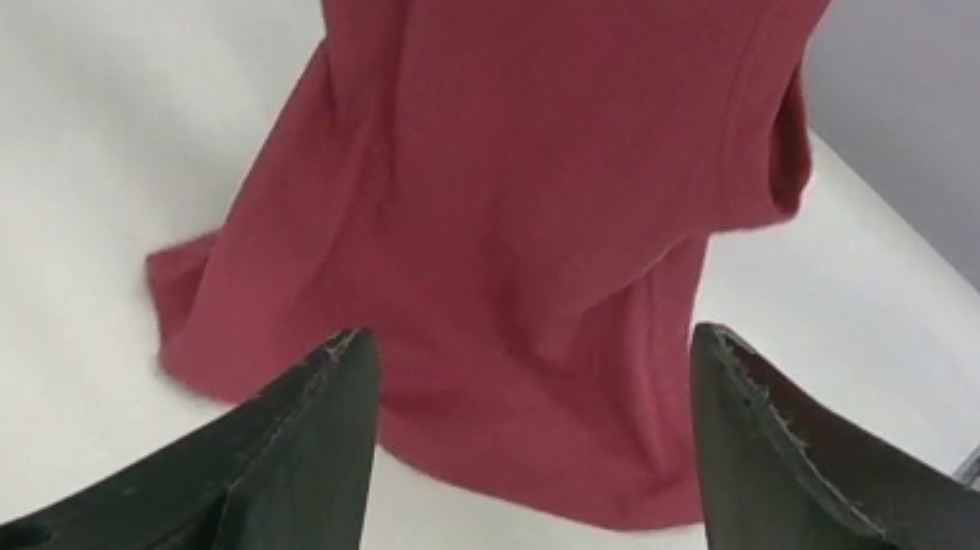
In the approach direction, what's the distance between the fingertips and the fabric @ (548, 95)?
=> 0.257 m
